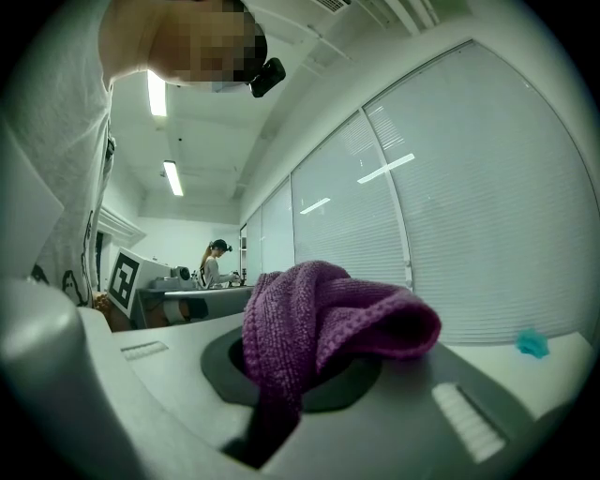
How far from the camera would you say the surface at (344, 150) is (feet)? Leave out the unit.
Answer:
3.5
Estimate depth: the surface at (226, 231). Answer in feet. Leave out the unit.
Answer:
13.9
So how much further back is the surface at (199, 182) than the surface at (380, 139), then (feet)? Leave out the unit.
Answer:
8.3
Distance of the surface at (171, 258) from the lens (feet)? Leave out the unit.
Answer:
10.6
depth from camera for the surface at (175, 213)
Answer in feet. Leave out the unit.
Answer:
11.4
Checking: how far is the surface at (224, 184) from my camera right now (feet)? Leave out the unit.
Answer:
11.9
